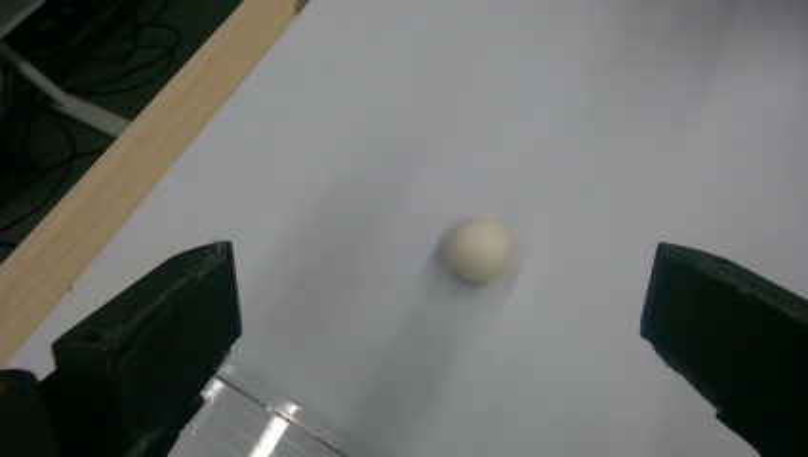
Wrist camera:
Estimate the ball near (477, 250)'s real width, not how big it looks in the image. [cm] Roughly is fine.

4 centimetres.

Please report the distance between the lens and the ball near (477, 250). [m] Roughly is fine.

0.24 metres.

